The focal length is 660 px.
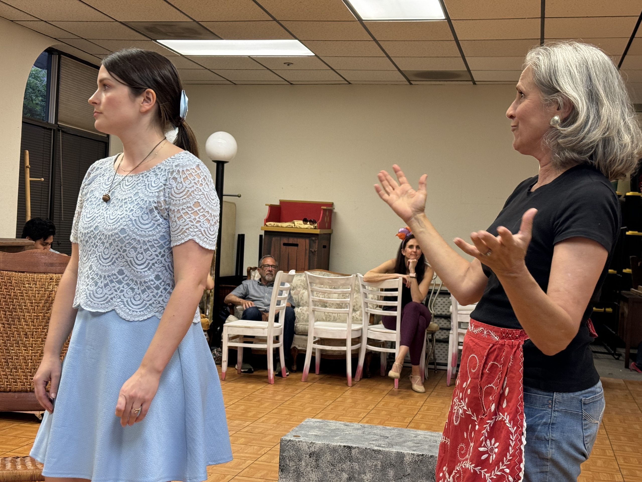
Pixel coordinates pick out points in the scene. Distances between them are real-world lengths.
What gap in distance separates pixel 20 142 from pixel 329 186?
3.59 metres

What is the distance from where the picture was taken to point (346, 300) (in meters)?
5.78

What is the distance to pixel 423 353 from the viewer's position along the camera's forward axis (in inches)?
234

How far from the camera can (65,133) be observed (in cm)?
712

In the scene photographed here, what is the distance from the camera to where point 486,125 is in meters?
7.84

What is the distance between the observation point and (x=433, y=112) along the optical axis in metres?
7.98

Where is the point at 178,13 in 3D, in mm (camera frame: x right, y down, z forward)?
(-1184, -1880, 5469)

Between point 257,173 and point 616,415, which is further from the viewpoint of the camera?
point 257,173

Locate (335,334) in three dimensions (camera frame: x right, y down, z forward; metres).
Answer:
(0.13, 0.83, 5.88)

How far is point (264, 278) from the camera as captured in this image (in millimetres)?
6613

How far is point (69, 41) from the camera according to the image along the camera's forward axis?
21.5 ft

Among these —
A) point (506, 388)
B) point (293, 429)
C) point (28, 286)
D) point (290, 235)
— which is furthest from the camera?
point (290, 235)

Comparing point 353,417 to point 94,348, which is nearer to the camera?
point 94,348

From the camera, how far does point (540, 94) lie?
1173 mm

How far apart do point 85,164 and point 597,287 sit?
726 cm

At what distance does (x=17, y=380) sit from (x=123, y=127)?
1008 mm

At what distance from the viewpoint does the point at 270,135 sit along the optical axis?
8.45 metres

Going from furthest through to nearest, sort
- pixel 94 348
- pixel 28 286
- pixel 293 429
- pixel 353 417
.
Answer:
1. pixel 353 417
2. pixel 293 429
3. pixel 28 286
4. pixel 94 348

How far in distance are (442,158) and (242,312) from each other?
3.20 metres

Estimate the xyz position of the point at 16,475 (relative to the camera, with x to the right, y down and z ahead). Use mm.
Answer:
(-874, 674, 1896)

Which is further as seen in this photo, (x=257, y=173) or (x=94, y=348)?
(x=257, y=173)

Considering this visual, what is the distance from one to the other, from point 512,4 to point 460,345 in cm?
297

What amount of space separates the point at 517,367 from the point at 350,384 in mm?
4725
